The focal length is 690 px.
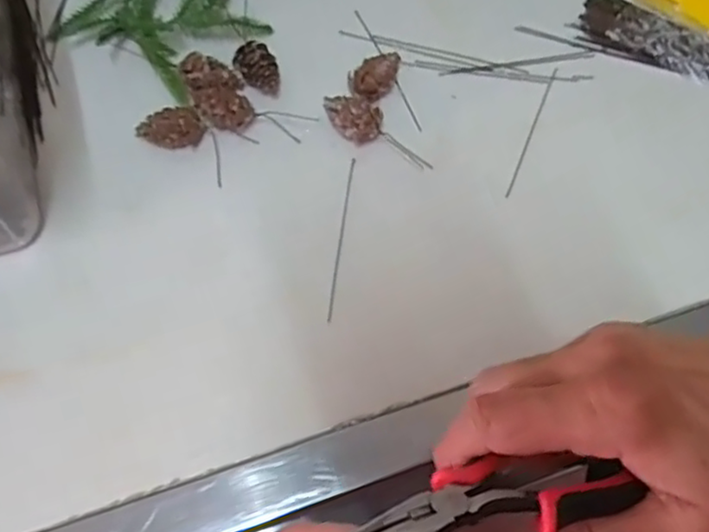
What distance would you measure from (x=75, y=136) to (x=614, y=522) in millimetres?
345

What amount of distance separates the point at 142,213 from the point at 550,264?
22.6 cm

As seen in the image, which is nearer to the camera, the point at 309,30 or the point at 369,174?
the point at 369,174

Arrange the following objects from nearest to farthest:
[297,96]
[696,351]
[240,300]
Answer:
[696,351]
[240,300]
[297,96]

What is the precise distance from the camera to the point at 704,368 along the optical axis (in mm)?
237

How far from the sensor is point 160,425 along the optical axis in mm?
332

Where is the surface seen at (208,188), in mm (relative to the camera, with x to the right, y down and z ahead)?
(-82, -43, 386)

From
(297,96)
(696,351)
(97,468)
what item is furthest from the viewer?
(297,96)

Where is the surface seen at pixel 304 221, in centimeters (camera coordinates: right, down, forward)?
(-2.7, -2.5, 37.9)

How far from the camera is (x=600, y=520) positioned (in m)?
0.23

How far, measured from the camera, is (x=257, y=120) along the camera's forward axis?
40.3 centimetres

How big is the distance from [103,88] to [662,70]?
1.122 ft

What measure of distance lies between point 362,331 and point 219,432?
0.286ft

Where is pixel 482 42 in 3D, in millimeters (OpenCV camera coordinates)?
(81, -142, 436)

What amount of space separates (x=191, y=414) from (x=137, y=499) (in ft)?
0.15

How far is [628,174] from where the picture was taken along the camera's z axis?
399mm

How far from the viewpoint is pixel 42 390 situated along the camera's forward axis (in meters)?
0.34

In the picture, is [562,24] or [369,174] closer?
[369,174]

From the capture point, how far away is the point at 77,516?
315 millimetres

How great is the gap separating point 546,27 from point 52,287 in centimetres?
33.5

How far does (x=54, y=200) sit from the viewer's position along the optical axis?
1.257ft

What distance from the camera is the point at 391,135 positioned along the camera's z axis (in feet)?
1.32

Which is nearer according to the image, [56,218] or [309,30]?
[56,218]
